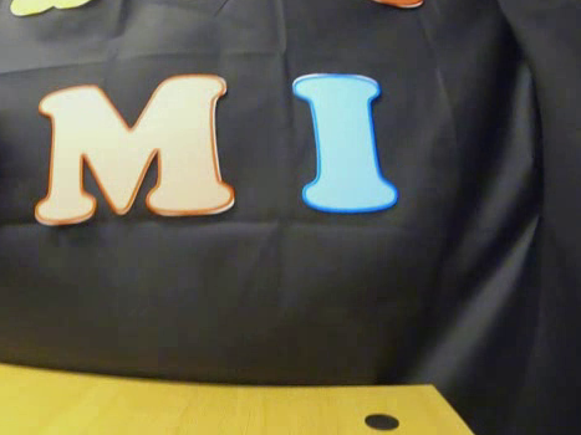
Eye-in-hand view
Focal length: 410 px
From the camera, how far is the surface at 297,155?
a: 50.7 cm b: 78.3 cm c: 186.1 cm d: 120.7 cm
b
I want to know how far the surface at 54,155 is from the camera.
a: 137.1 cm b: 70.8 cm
b
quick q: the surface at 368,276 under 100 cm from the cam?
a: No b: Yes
b
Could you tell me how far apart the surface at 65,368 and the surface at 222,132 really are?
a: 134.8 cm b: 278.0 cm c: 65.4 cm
c
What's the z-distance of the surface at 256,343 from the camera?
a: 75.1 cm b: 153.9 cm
a
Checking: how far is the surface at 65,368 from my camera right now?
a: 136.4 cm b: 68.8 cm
b
